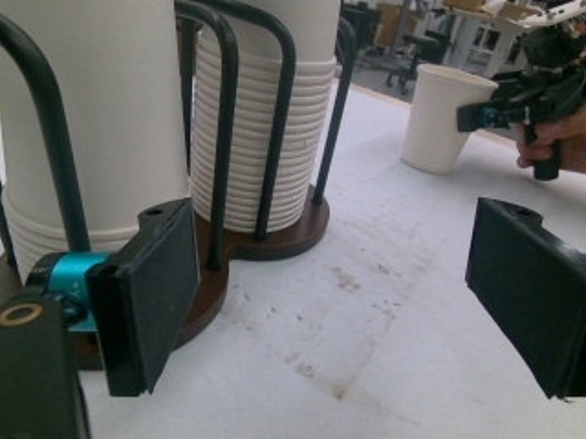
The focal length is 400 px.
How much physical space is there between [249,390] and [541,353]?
12.1cm

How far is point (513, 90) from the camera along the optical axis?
0.361 meters

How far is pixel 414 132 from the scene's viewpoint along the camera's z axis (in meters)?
0.394

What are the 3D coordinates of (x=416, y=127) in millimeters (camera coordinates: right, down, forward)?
(122, -92, 391)

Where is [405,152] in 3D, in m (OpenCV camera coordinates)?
(0.117, -0.069, 0.411)

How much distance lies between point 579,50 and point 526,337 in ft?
1.199

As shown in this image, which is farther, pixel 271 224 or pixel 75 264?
pixel 271 224

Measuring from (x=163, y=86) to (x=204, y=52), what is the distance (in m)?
0.063

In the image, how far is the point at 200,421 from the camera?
153mm

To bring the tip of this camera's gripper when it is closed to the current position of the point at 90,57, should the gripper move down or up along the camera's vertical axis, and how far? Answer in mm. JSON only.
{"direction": "up", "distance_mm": 58}

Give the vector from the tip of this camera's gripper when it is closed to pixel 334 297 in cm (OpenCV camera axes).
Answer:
(1.2, 3.7, 11.1)

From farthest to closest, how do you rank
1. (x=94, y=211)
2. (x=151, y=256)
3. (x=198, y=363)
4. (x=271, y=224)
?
(x=271, y=224) > (x=198, y=363) > (x=94, y=211) > (x=151, y=256)

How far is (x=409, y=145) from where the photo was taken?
404 millimetres

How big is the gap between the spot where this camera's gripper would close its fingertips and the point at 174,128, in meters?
0.085

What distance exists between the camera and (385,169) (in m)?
0.388

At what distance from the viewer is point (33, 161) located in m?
0.139

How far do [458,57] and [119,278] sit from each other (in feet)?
14.572

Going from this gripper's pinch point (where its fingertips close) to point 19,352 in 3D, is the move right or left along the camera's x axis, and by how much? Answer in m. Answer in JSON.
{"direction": "left", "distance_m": 0.048}

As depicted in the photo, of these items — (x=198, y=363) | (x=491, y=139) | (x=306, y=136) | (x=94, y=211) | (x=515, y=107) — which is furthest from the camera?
(x=491, y=139)

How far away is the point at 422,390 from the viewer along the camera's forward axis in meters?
0.182

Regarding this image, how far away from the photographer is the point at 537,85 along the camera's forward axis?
0.359 metres

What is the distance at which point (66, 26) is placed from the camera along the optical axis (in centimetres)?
11.9

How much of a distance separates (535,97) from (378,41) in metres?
4.019

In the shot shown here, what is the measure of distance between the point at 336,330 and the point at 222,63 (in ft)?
0.450

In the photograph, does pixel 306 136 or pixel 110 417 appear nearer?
pixel 110 417

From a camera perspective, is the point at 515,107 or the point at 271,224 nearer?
the point at 271,224

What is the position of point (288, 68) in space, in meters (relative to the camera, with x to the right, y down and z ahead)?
(-0.002, -0.068, 0.178)
